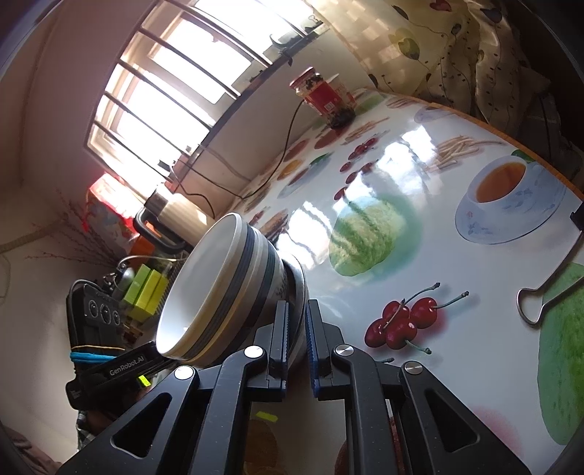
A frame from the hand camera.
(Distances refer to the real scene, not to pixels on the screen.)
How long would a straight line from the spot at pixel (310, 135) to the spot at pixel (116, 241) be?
about 33.2 inches
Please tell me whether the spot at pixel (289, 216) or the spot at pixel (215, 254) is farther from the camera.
the spot at pixel (289, 216)
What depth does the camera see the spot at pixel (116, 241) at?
about 28.6 inches
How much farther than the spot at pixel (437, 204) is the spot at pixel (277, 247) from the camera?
about 5.9 inches
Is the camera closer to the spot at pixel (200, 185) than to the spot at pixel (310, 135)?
nope
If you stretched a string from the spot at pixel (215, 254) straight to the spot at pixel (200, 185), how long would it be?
about 26.7 inches
